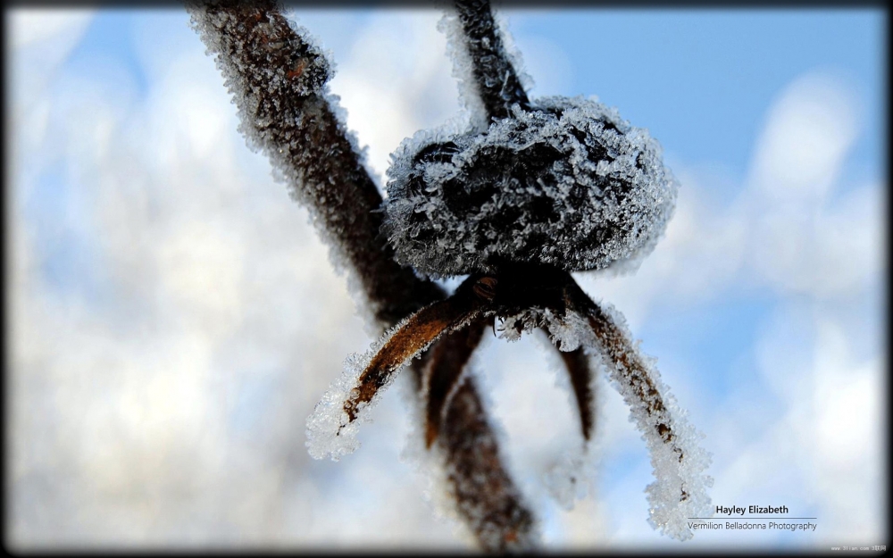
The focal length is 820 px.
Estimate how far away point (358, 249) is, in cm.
5.1
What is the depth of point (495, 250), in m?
0.043
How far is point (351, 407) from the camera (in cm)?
4.5
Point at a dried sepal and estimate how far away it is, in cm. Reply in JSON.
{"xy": [651, 420], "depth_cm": 4.6}
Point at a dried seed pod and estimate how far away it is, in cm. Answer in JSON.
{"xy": [529, 191], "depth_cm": 4.1}
